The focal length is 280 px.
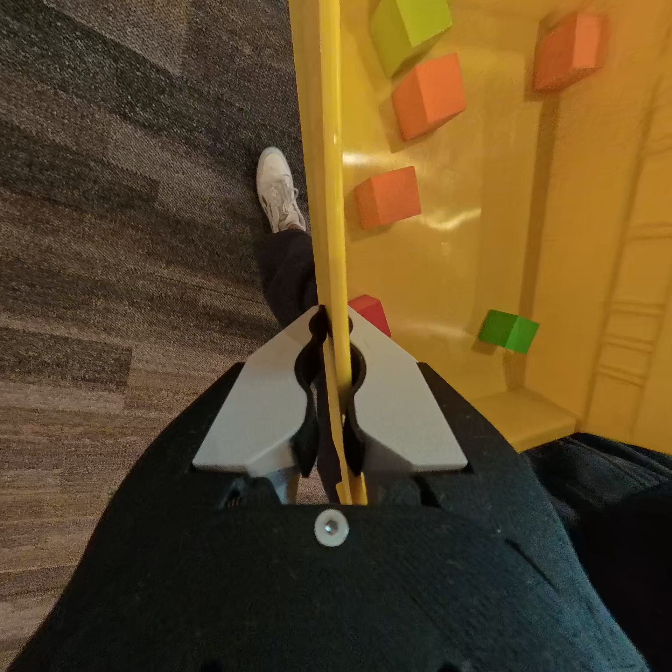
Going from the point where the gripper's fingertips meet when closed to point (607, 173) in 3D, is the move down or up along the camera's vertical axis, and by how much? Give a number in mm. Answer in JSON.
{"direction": "up", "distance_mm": 88}

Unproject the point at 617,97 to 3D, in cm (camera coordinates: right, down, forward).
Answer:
(16.6, -14.0, 16.6)

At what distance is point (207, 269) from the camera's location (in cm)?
88.4

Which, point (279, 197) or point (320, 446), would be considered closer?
point (320, 446)

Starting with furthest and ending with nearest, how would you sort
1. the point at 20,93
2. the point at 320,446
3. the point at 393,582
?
1. the point at 20,93
2. the point at 320,446
3. the point at 393,582

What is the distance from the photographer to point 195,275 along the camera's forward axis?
0.878m

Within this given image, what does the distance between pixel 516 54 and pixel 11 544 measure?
1806 millimetres

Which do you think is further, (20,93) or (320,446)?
(20,93)

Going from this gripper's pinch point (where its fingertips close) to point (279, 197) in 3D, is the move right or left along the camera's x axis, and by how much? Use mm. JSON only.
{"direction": "left", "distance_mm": 162}

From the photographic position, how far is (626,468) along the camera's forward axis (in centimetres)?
23.1

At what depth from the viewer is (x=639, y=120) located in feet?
0.526

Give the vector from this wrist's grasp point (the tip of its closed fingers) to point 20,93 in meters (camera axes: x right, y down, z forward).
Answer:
(-0.697, -0.521, 0.470)

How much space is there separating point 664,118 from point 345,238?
18.2cm

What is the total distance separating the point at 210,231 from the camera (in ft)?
2.774

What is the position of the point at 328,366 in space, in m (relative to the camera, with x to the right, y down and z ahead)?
(-0.004, 0.015, 0.142)

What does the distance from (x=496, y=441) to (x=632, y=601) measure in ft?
0.739

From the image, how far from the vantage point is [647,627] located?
0.165 m

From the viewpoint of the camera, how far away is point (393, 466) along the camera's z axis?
0.217 ft

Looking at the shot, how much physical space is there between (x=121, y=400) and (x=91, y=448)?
21.5 centimetres

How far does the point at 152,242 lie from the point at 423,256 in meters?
0.878

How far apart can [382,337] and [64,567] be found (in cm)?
177.5

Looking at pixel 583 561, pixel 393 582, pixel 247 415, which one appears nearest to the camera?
pixel 393 582

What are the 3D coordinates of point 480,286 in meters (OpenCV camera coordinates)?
(0.110, -0.038, 0.214)

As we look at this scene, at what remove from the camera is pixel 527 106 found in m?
0.184

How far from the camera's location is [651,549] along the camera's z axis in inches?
7.20

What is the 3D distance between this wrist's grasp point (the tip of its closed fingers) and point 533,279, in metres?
0.177

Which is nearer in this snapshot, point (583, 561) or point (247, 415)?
point (247, 415)
